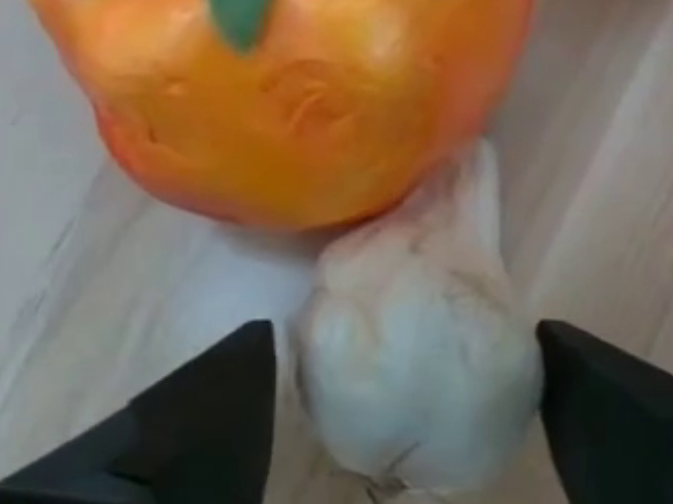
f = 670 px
**For a two-finger grasp, how wide is the garlic bulb at pixel (416, 346)? (in centimetres) Return JSON.**
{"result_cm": 3.4}

**The garlic bulb at pixel (416, 346) is how far from the orange-red tomato at pixel (280, 136)? (in centimetres) Return JSON.**
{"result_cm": 3.6}

